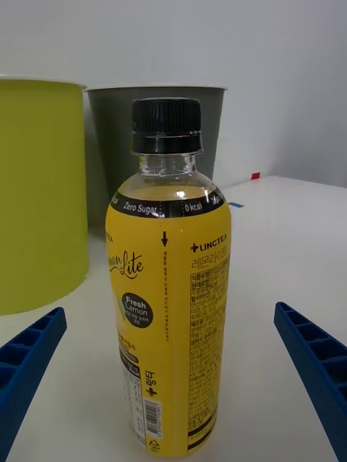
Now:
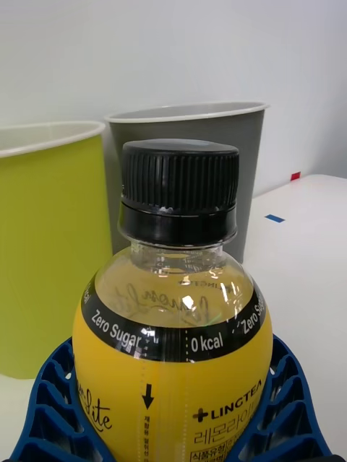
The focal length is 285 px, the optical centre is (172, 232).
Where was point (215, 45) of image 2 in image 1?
[185, 46]
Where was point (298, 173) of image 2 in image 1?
[258, 173]
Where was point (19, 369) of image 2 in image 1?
out of view
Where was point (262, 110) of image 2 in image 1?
[222, 90]
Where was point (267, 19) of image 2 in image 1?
[230, 31]
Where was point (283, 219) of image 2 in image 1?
[242, 205]
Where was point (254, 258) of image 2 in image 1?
hidden
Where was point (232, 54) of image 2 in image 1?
[199, 56]
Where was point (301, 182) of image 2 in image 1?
[260, 181]
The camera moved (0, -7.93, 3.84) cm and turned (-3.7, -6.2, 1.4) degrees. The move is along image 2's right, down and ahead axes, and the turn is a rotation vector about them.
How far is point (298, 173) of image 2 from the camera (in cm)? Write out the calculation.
Match in image 1: (258, 173)
Lens distortion: small
Corrected for the turn = (258, 173) rotated by (3.7, 6.2, -1.4) degrees = (293, 148)
Disparity in y = 148 - 173 = -25 px
Pixels from centre = 148 - 232 = -84 px
Depth = (focal length * move down - pixels from centre * move ahead) / disparity = (285 * (-7.93) - (-84) * 3.84) / (-25) = (-2260.05 - (-322.56)) / (-25) = -1937.49 / (-25) = 77.5 cm
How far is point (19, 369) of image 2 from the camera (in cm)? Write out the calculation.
Match in image 1: out of view, so can't triangulate
Estimated depth ~ 27.8 cm
